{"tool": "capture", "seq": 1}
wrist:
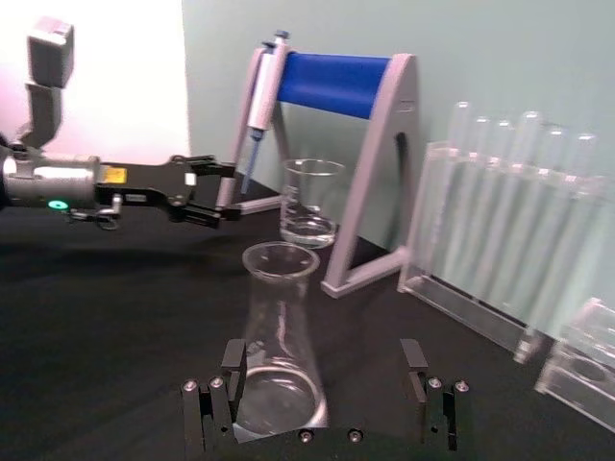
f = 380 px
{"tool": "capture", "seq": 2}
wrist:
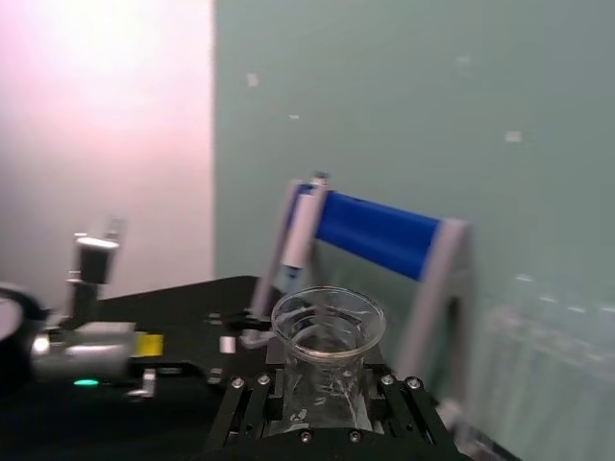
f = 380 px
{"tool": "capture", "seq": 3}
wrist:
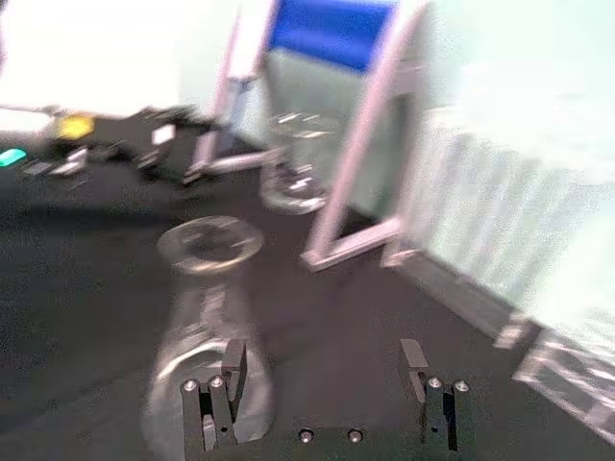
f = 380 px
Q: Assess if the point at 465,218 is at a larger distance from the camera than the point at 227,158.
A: nope
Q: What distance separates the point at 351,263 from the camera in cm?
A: 44.7
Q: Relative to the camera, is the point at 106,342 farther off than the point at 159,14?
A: nope
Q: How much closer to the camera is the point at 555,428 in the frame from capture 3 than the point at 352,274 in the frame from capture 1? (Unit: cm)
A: 18.3
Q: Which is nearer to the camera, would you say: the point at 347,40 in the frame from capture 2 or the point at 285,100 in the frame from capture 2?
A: point at 347,40 in the frame from capture 2
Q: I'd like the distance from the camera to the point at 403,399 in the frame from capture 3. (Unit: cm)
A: 30.0
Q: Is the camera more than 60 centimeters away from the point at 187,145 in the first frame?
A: yep
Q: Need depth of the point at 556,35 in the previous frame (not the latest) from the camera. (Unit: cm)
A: 36.4
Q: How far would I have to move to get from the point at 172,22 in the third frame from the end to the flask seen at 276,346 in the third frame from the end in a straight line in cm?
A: 100.8
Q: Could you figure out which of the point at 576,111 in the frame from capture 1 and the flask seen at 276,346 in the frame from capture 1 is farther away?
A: point at 576,111 in the frame from capture 1
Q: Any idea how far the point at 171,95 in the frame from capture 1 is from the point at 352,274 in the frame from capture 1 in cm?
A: 82.4
